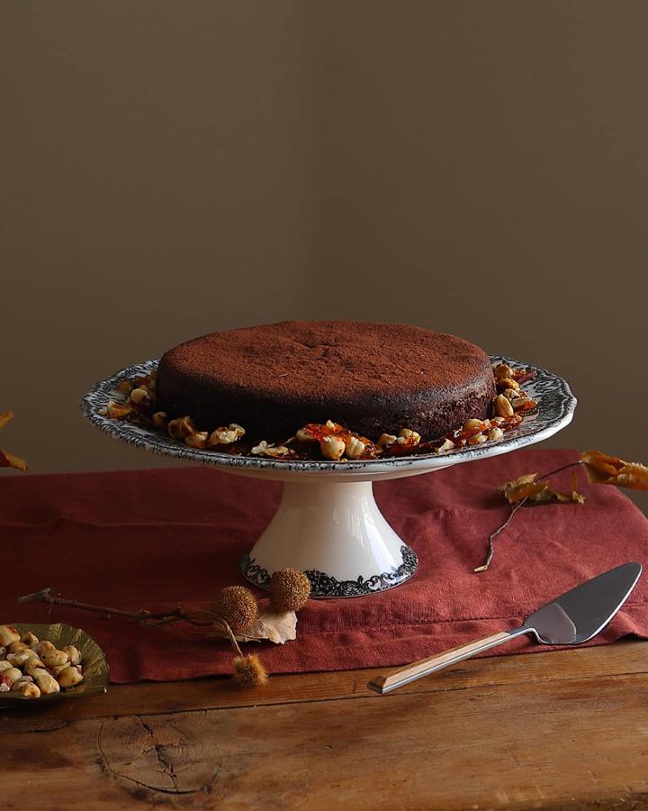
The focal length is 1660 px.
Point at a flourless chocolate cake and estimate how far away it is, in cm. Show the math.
Position in the image: (327, 378)
Endpoints: (157, 380), (491, 380)
Apparent size = 491 - 157 = 334 px
True size: about 20.9 cm
Distance from the camera = focal length * true size / apparent size = 1660 * 20.9 / 334 = 103.9 cm
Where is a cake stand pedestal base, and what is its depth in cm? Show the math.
Position in the image: (331, 542)
Endpoints: (265, 533), (414, 552)
Apparent size = sqrt((414 - 265)^2 + (552 - 533)^2) = 150 px
True size: about 9.9 cm
Distance from the camera = focal length * true size / apparent size = 1660 * 9.9 / 150 = 109.6 cm
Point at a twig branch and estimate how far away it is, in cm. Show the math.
Position in the image: (109, 613)
Endpoints: (21, 596), (208, 624)
Apparent size = sqrt((208 - 21)^2 + (624 - 596)^2) = 189 px
True size: about 11.3 cm
Distance from the camera = focal length * true size / apparent size = 1660 * 11.3 / 189 = 99.2 cm
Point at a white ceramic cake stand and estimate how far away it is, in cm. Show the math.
Position in the image: (337, 494)
Endpoints: (92, 422), (571, 418)
Apparent size = sqrt((571 - 92)^2 + (422 - 418)^2) = 479 px
True size: about 31.2 cm
Distance from the camera = focal length * true size / apparent size = 1660 * 31.2 / 479 = 108.1 cm
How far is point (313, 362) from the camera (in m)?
1.054
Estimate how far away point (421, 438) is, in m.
1.012
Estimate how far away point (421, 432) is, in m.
1.010
